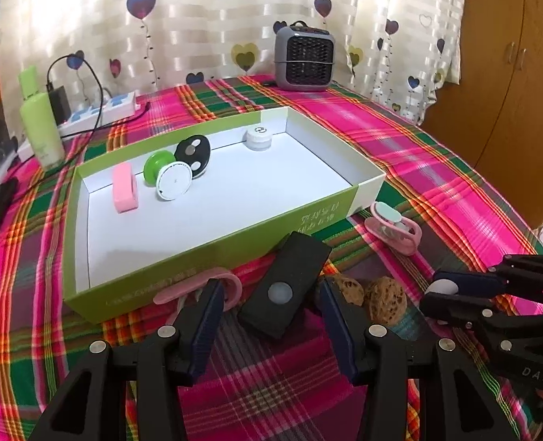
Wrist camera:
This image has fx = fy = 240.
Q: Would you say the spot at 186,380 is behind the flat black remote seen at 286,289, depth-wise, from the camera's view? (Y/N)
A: N
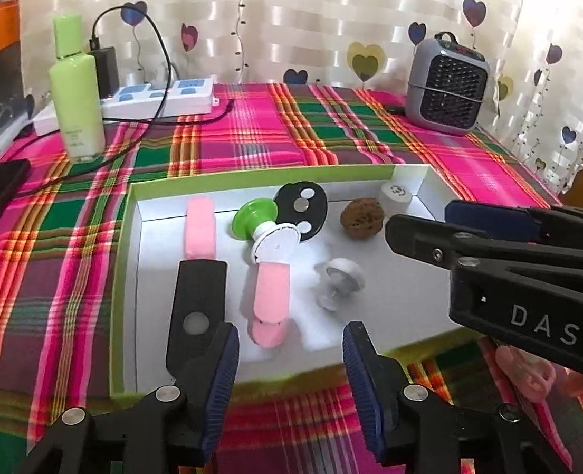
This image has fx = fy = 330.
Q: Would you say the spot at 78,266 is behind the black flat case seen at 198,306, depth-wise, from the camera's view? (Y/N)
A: Y
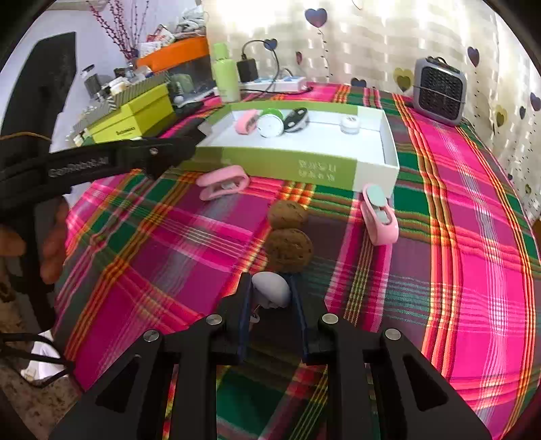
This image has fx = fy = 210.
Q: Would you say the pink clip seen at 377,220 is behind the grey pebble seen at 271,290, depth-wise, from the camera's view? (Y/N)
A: Y
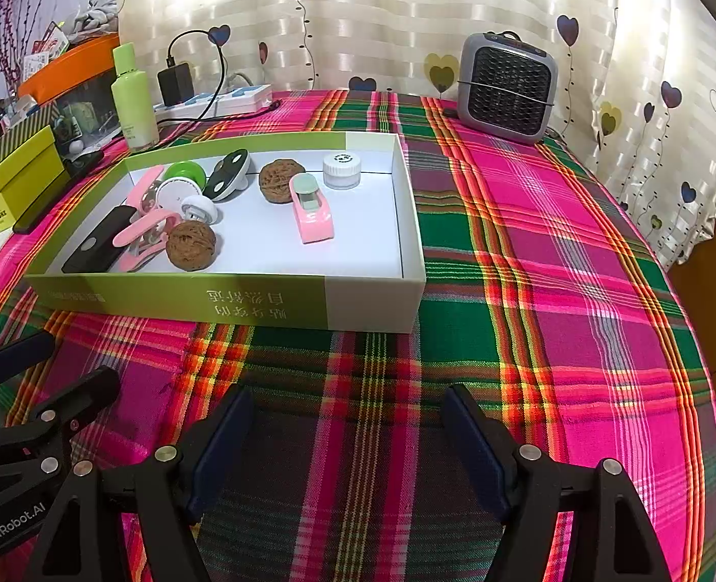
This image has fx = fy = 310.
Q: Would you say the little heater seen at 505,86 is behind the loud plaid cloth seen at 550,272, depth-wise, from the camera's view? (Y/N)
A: Y
